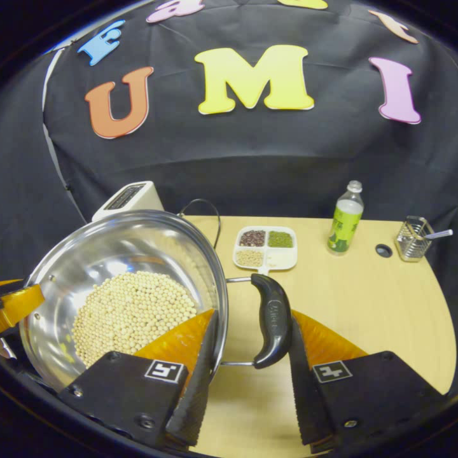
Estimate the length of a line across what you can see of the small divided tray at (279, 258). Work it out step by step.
True size ≈ 16.3 cm
Edges: (233, 250), (297, 250)
Size in pixels = 297 − 233 = 64 px
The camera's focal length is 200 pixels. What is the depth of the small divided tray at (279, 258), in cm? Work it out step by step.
Distance = focal length × true size / size in pixels = 200 × 16.3 / 64 = 50.9 cm
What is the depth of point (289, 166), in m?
0.64
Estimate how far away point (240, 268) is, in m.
0.49
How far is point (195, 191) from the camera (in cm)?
73.2
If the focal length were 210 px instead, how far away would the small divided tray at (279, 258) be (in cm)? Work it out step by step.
Distance = focal length × true size / size in pixels = 210 × 16.3 / 64 = 53.5 cm
